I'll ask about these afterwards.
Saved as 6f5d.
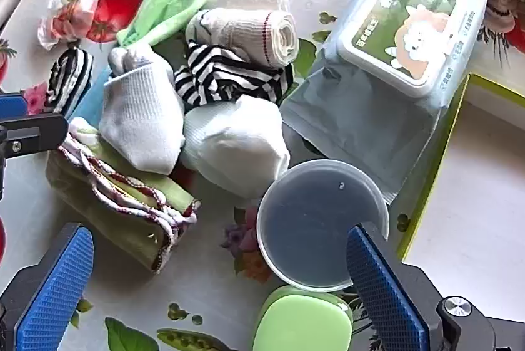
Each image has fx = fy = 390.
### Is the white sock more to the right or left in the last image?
Left.

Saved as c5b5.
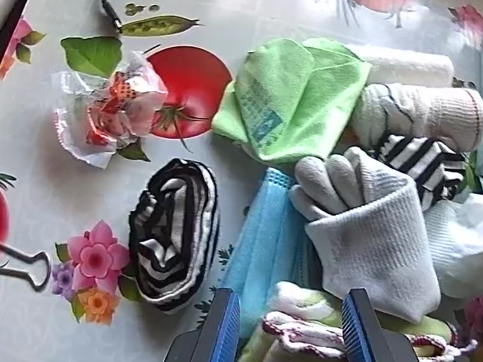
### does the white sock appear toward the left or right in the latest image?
Right.

